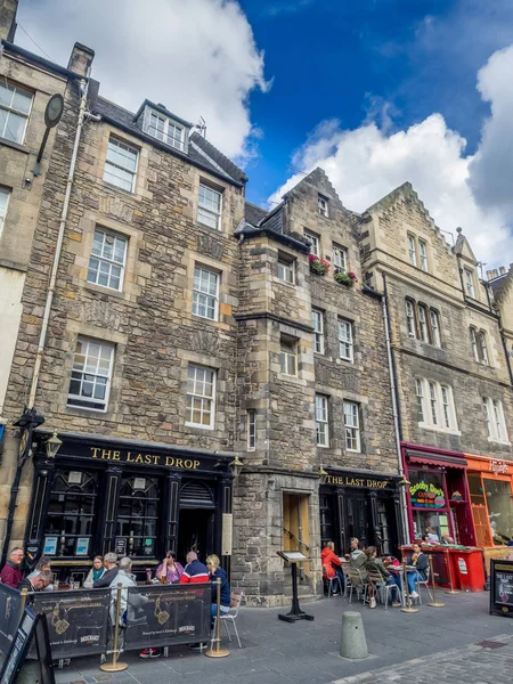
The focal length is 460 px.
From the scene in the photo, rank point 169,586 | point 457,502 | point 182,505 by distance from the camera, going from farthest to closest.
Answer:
point 457,502 > point 182,505 > point 169,586

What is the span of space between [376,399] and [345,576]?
259 inches

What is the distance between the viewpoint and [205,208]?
48.8 ft

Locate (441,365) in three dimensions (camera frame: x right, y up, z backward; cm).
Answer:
(810, -102, -2000)

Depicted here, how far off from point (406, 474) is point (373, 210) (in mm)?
11314

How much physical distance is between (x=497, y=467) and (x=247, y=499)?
45.1 feet

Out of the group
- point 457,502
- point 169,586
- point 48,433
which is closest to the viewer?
point 169,586

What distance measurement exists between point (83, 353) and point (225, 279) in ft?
16.6

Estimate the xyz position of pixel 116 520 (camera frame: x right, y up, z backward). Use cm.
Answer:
(-314, -401, -1028)

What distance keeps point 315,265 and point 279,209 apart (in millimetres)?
2527

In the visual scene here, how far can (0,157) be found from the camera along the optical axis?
36.0 ft

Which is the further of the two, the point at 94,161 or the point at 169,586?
the point at 94,161

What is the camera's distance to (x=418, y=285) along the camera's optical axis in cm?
2073

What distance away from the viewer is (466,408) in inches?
803

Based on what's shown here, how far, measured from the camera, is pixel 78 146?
484 inches

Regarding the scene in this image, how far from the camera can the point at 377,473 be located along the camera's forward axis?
1563cm

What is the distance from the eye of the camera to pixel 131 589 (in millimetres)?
6320

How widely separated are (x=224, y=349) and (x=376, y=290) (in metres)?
8.42

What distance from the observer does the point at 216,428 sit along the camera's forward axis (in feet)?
41.3

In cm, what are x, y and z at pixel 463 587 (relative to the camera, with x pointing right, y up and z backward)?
(606, -720, -1341)

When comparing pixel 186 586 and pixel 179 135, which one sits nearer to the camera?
pixel 186 586

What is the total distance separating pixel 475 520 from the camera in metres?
18.5
